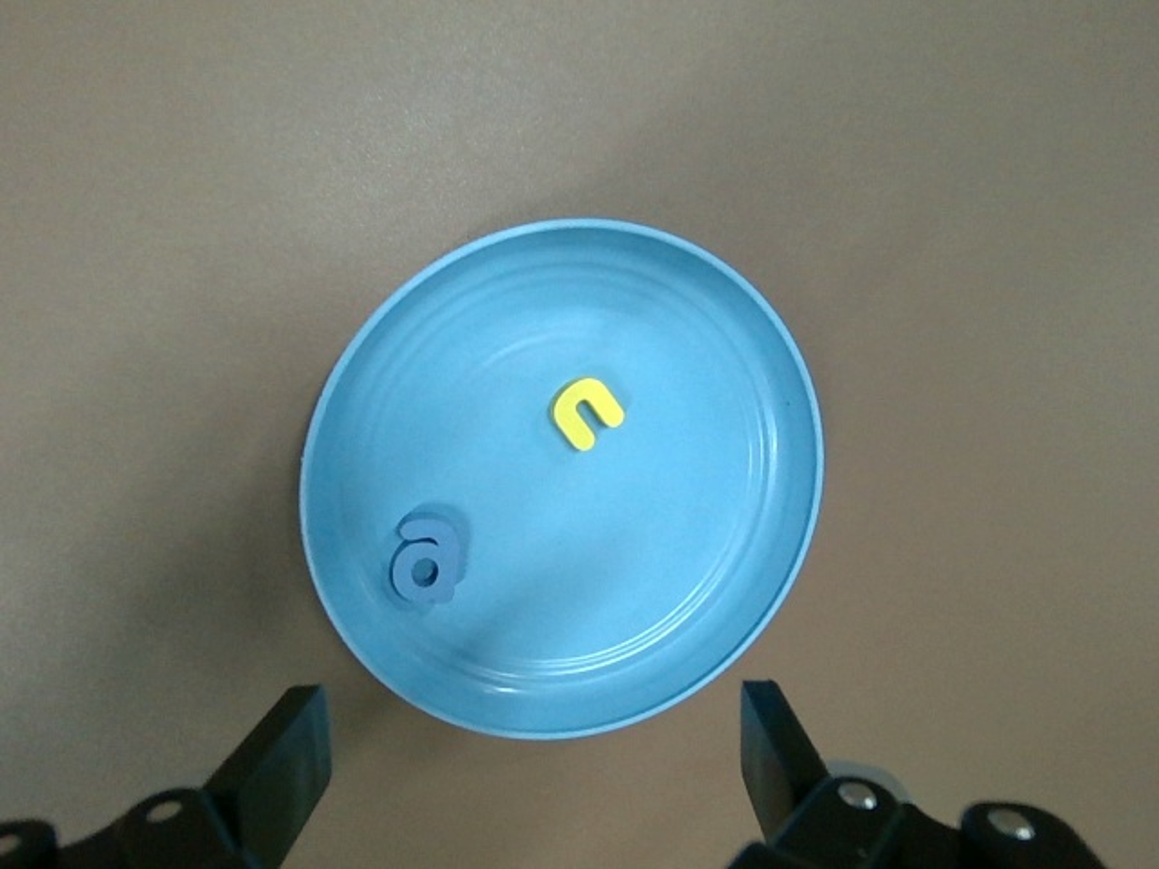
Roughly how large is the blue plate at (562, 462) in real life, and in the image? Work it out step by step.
Actual size ≈ 19.4 cm
Edges: (370, 669), (752, 287)
Size in pixels = √((752 − 370)² + (669 − 287)²) = 540 px
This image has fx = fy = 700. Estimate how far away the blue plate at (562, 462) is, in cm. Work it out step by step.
Depth = focal length × actual size / size in pixels = 700 × 19.4 / 540 = 25.1 cm
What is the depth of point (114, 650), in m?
0.247
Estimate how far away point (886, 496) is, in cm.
32.2
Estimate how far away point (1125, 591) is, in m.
0.379
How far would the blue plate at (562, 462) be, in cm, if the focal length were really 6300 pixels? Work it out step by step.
Depth = focal length × actual size / size in pixels = 6300 × 19.4 / 540 = 226.3 cm
